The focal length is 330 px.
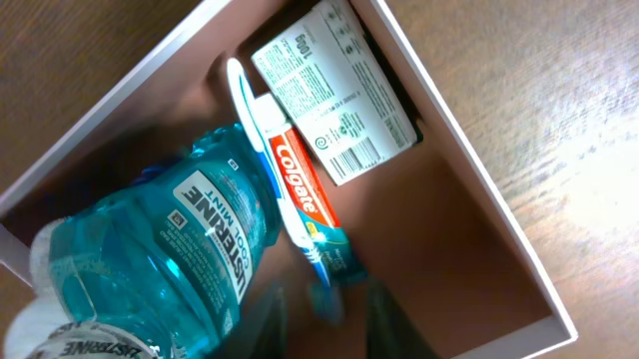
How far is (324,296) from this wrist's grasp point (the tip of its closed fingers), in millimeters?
148

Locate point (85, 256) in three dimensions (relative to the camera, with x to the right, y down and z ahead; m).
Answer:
(-0.062, 0.021, 0.087)

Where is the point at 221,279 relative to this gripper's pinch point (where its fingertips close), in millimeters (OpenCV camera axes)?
(-34, 2, 21)

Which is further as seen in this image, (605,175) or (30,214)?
(605,175)

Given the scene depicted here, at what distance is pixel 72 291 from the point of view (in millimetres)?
88

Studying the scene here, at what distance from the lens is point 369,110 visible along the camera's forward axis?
0.170m

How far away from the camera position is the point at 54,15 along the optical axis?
19.2 cm

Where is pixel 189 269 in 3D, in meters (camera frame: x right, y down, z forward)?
(-0.040, 0.029, 0.102)

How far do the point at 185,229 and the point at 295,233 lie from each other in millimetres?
97

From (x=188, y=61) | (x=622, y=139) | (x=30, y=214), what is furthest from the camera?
(x=622, y=139)

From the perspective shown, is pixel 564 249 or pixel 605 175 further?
pixel 564 249

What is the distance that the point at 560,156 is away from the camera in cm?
20.0

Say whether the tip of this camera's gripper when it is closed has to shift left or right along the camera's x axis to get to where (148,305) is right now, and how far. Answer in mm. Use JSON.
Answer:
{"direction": "left", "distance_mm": 46}

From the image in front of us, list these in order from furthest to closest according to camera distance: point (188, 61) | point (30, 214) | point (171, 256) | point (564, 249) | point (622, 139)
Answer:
point (564, 249) > point (622, 139) > point (30, 214) > point (188, 61) > point (171, 256)

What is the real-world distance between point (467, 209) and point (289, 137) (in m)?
0.126

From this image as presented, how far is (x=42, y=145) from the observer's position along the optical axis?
225 mm

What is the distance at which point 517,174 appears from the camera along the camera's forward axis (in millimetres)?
206

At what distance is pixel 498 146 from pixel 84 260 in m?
0.214

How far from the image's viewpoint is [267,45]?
0.162m

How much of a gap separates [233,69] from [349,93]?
0.202ft

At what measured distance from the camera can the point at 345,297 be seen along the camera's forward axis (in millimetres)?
240

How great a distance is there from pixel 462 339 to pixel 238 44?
0.656 feet

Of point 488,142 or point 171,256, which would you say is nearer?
point 171,256

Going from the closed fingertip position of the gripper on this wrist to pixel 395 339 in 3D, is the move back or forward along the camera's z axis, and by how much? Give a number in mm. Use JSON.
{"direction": "back", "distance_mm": 33}

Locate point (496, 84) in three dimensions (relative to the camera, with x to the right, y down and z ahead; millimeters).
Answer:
(105, -55, 187)

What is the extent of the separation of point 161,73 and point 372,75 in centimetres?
9.8

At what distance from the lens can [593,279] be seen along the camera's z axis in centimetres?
23.0
